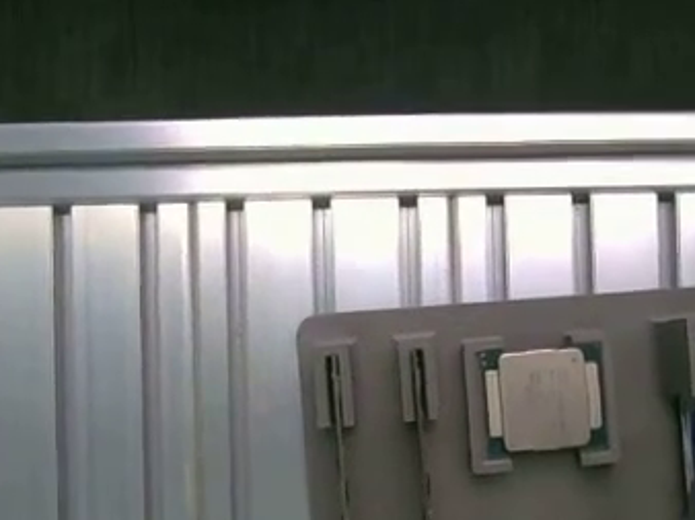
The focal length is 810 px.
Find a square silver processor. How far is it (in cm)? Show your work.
Location: (547, 403)
Opposite edges: (544, 349), (551, 448)
Apparent size = sqrt((551 - 544)^2 + (448 - 349)^2) = 99 px
Actual size ≈ 4.3 cm
Distance from the camera = focal length * actual size / apparent size = 810 * 4.3 / 99 = 35.2 cm
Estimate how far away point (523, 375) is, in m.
0.350
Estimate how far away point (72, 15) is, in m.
1.219
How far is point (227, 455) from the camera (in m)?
0.370
